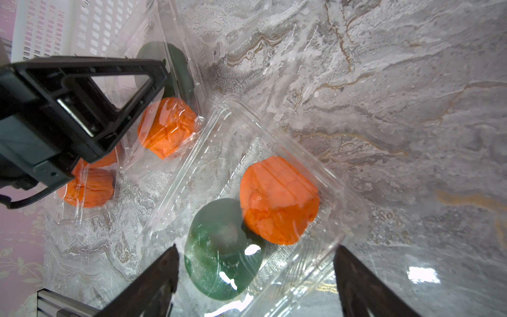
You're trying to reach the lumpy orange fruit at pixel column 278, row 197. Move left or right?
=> Right.
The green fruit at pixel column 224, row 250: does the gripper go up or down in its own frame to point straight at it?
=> Down.
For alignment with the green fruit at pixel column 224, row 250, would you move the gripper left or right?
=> Left.
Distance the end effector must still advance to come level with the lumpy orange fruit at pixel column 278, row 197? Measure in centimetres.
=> 3.5 centimetres.
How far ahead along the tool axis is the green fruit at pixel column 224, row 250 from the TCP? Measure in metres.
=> 0.025 metres.
